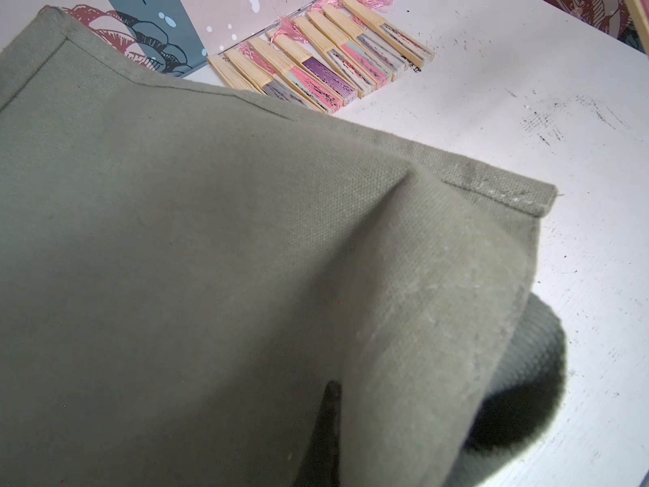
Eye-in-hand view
- Estimate the distance between the camera and the cloth at (207, 253).
[A] 0.130 meters
[B] 0.072 meters
- [A]
- am i right that the point at (604, 72) is further from camera than the point at (231, 106)
[A] Yes
[B] No
- [A]
- How far is it from the point at (92, 178) over to the cloth at (207, 253)?
[A] 0.146 meters
[B] 0.242 meters
[C] 0.088 meters
[D] 0.402 meters
- [C]
- Let me know the depth of the point at (637, 117).
[A] 0.163 meters
[B] 0.035 meters
[C] 0.352 meters
[D] 0.076 meters
- [C]
- Estimate the camera's range to the point at (97, 244).
[A] 0.661 meters
[B] 0.307 meters
[C] 0.142 meters
- [C]
